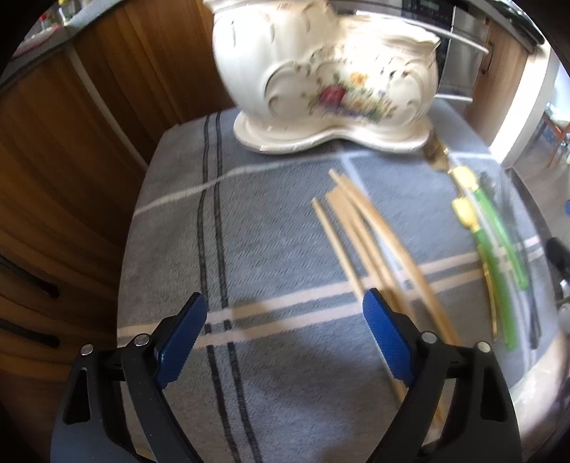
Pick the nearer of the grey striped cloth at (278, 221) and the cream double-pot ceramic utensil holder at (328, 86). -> cream double-pot ceramic utensil holder
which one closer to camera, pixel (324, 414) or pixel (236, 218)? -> pixel (324, 414)
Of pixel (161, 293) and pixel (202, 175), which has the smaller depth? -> pixel (161, 293)
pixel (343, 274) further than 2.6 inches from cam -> Yes
